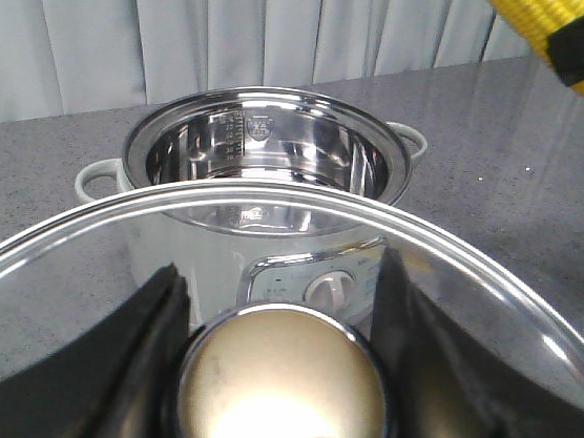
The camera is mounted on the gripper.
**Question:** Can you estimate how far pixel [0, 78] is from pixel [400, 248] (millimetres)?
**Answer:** I'd say 652 mm.

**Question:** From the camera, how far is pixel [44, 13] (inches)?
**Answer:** 24.9 in, roughly.

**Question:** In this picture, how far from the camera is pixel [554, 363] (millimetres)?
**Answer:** 163 mm from the camera.

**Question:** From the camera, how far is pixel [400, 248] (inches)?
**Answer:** Pixel [400, 248] sits about 8.0 in away.

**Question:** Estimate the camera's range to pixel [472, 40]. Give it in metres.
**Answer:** Close to 0.987 m.

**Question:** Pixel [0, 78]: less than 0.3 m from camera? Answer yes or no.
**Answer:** No

